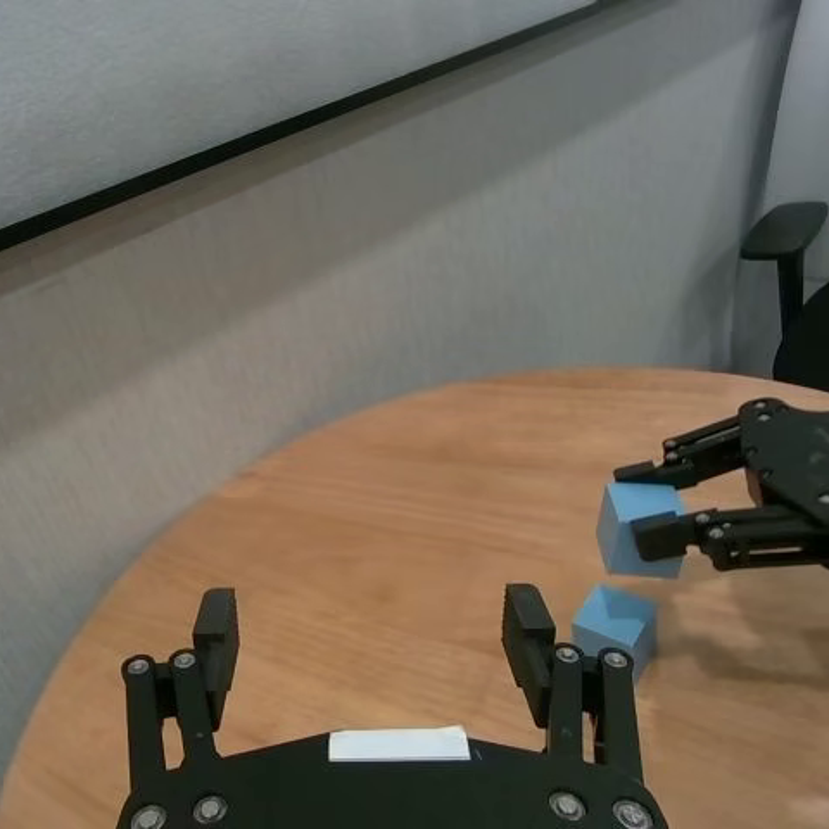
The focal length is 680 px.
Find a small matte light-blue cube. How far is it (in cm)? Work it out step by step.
Position in the image: (613, 617)
Opposite edges: (582, 606), (656, 647)
Size in the image = sqrt((656 - 582)**2 + (647 - 606)**2) = 85 px
True size ~ 4.1 cm
Depth = focal length * true size / size in the image = 680 * 4.1 / 85 = 32.8 cm
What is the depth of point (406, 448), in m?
0.54
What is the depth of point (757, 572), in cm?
35.9
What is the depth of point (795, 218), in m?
1.11
